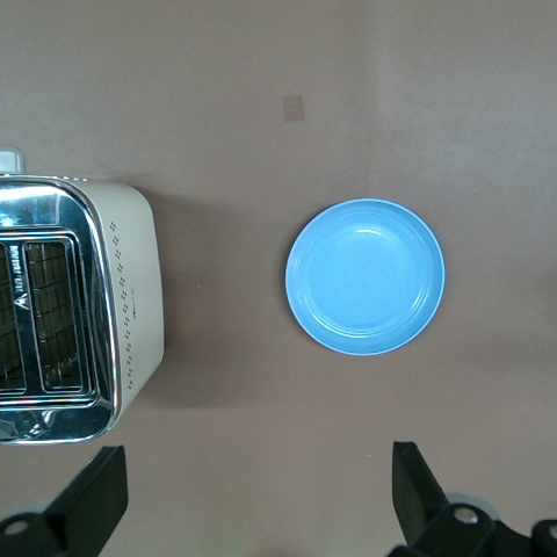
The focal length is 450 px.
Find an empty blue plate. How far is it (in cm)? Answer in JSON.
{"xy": [366, 275], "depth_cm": 57.6}
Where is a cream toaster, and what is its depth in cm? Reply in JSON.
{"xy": [44, 308], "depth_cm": 40.8}
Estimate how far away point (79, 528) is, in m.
0.117
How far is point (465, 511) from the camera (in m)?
0.105
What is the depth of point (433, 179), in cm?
55.9
